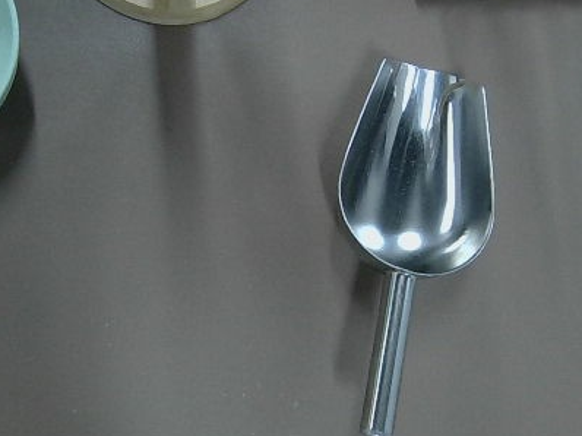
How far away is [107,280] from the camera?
1.346 ft

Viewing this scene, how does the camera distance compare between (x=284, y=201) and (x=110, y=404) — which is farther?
(x=284, y=201)

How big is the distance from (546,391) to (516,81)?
20.9 centimetres

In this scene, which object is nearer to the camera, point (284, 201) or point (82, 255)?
point (82, 255)

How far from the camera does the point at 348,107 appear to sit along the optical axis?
1.479ft

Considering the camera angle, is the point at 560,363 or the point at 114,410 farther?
the point at 560,363

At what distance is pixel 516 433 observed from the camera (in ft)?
1.47

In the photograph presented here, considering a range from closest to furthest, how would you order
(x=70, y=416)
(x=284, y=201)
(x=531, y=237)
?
(x=70, y=416)
(x=284, y=201)
(x=531, y=237)

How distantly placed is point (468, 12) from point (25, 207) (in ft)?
1.05

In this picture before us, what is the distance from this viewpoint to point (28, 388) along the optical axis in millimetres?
395

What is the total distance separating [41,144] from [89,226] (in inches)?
2.33

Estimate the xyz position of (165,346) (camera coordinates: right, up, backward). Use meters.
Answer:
(-0.077, -0.079, -0.413)

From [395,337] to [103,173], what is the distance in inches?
7.99

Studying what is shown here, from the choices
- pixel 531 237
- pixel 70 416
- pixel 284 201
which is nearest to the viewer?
pixel 70 416

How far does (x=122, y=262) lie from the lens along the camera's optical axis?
1.355 feet

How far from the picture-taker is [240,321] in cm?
42.3

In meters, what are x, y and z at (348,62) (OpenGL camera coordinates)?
(0.038, 0.103, -0.454)

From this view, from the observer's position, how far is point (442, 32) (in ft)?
1.54

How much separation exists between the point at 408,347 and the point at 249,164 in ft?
0.51

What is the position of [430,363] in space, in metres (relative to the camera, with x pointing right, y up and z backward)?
(0.090, -0.094, -0.442)

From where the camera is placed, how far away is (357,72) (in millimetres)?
455

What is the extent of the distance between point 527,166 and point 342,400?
0.657ft

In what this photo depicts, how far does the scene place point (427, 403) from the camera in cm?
43.9
